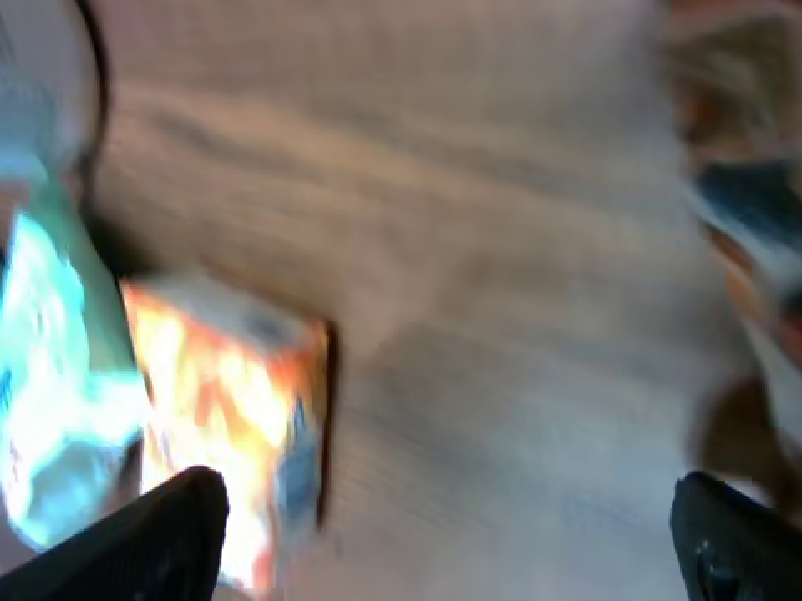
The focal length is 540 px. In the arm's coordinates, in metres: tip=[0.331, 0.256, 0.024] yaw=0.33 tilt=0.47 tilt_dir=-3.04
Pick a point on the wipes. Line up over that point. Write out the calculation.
Wipes: at (32, 361)
Where the gripper would land: (512, 419)
Gap right in the picture ≈ -0.139 m
Gap up in the picture ≈ -0.004 m
Picture right, in the arm's axes = (cos(yaw), sin(yaw)) = (cos(0.33), sin(0.33)) = (0.946, 0.324)
Picture up, in the arm's axes = (-sin(yaw), cos(yaw)) = (-0.324, 0.946)
Move = gap right × picture right + gap up × picture up = -0.139 × (0.946, 0.324) + (-0.004) × (-0.324, 0.946) = (-0.130, -0.049) m
Goal = tip + move = (0.331, 0.256) + (-0.130, -0.049) = (0.201, 0.207) m
Length of the move = √((-0.130)² + (-0.049)²) = 0.139 m
Lined up before moving (within 0.02 m)? 0.139 ≥ 0.02, so no
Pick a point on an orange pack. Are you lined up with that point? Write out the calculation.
Orange pack: at (224, 416)
Where the gripper would land: (512, 419)
Gap right in the picture ≈ -0.060 m
Gap up in the picture ≈ -0.003 m
Picture right, in the arm's axes = (cos(yaw), sin(yaw)) = (cos(0.33), sin(0.33)) = (0.946, 0.324)
Picture up, in the arm's axes = (-sin(yaw), cos(yaw)) = (-0.324, 0.946)
Move = gap right × picture right + gap up × picture up = -0.060 × (0.946, 0.324) + (-0.003) × (-0.324, 0.946) = (-0.056, -0.022) m
Goal = tip + move = (0.331, 0.256) + (-0.056, -0.022) = (0.275, 0.234) m
Length of the move = √((-0.056)² + (-0.022)²) = 0.060 m
Lined up (within 0.02 m)? 0.060 ≥ 0.02, so no
